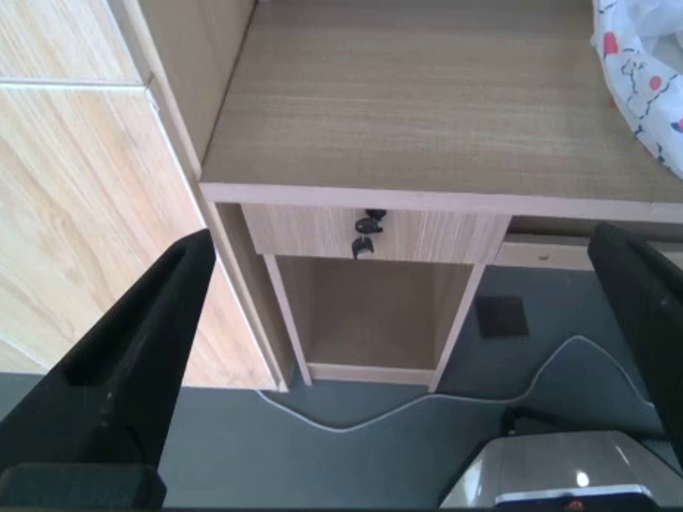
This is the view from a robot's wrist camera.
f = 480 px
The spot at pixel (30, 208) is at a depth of 0.53 m.
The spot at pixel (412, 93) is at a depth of 0.54 m.
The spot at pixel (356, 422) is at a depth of 1.04 m.
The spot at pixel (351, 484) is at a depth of 0.97 m.
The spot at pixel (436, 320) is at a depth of 0.98 m.
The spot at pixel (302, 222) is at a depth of 0.53 m.
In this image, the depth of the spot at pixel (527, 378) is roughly 1.07 m.
